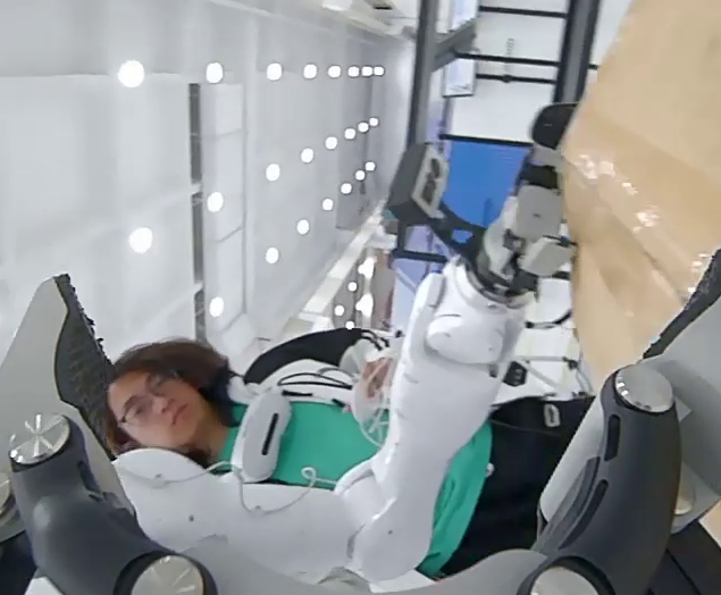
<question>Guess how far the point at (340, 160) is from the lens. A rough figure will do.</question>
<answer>around 20 ft</answer>
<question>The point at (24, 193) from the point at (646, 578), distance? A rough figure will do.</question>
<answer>around 13 ft</answer>
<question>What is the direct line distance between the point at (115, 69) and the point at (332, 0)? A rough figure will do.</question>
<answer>around 9 ft</answer>
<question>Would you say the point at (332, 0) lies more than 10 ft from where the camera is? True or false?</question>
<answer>true</answer>
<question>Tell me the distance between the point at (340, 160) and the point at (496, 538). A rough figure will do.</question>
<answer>around 19 ft</answer>
